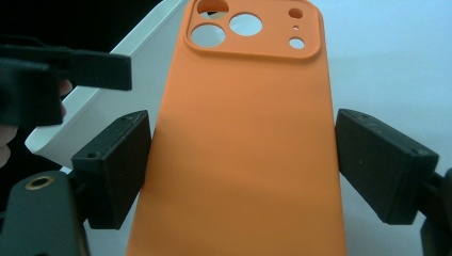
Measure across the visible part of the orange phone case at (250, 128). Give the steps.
Real size ≈ 6.9 cm
Edge pixels: (156, 128), (334, 128)
Size in the image = 334 − 156 = 178 px
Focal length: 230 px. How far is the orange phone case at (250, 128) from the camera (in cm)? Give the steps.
Distance = focal length × real size / size in the image = 230 × 6.9 / 178 = 8.9 cm
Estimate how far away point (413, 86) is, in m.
0.160
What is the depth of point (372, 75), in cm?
18.5
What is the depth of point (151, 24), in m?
0.356
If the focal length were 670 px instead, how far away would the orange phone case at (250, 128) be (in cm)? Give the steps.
Distance = focal length × real size / size in the image = 670 × 6.9 / 178 = 26.0 cm
